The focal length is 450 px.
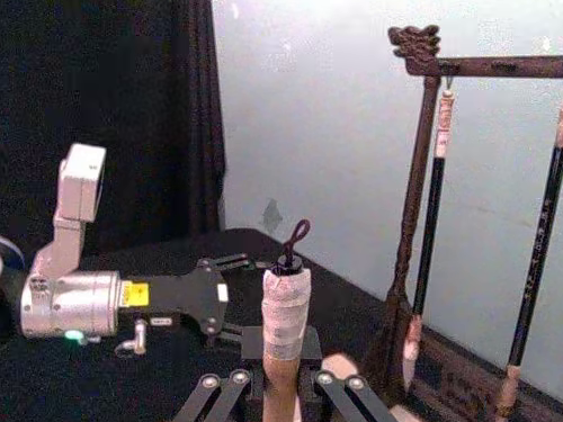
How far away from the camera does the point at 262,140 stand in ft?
2.90

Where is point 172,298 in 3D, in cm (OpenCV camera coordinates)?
(-9.8, 7.9, 39.7)

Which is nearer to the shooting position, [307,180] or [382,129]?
[382,129]

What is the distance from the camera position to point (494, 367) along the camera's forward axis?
539 mm

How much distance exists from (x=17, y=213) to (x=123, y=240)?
0.22 metres

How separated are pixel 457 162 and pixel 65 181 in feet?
1.44

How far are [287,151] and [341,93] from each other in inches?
6.91

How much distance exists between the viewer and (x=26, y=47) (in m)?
0.77

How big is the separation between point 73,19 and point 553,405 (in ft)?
3.10

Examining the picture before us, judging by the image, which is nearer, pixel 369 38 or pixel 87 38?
pixel 369 38

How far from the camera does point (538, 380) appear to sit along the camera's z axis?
0.51 m

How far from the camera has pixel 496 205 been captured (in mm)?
511

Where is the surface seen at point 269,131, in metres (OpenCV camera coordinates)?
(-0.024, -0.156, 0.859)

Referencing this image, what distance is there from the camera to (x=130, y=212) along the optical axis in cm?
96.1

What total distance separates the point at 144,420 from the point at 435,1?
0.56 m

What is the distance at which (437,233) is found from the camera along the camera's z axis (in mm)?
583

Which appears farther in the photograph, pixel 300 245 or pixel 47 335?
pixel 300 245

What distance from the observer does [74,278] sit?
0.37 meters

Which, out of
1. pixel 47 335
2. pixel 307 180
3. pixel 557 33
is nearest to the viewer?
pixel 47 335

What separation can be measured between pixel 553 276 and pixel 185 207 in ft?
2.50

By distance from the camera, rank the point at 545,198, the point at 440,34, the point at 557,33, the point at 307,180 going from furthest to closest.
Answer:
the point at 307,180, the point at 440,34, the point at 557,33, the point at 545,198

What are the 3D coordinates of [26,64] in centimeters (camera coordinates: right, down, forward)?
(-46.8, -26.9, 77.8)

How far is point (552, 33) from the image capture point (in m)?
0.43
